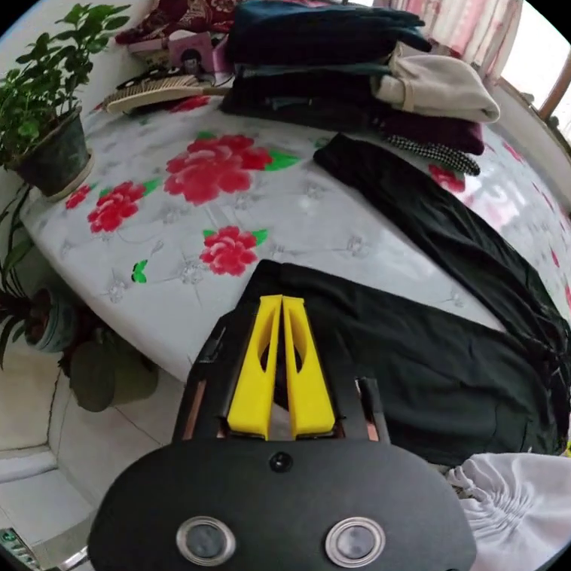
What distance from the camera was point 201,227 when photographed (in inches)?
11.92

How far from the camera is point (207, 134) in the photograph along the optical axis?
397 mm

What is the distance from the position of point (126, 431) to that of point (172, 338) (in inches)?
48.65

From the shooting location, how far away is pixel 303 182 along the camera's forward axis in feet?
1.14

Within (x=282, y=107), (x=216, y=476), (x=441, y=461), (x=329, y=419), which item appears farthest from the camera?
(x=282, y=107)

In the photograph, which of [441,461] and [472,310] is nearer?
[441,461]

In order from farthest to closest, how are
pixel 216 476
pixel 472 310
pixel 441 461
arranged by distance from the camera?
pixel 472 310
pixel 441 461
pixel 216 476

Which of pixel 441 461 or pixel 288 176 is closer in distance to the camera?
pixel 441 461

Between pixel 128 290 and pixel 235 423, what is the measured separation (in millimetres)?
292

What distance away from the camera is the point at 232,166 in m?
0.35

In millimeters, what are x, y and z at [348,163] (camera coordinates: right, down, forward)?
(120, -236, 362)

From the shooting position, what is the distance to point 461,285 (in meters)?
0.30

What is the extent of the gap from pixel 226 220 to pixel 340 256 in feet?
0.59

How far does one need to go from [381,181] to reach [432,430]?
419 millimetres

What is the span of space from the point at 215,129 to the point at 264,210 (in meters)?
0.30

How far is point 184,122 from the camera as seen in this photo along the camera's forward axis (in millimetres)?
424

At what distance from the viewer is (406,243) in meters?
0.32

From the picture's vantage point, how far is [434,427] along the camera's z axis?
7.83 inches

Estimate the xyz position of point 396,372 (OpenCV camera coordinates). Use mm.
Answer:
(139, 107, 229)

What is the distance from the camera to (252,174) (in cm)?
34.8

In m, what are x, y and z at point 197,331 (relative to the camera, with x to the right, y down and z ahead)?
(-0.108, 0.056, 0.243)

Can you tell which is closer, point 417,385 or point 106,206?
point 417,385

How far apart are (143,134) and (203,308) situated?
547 mm
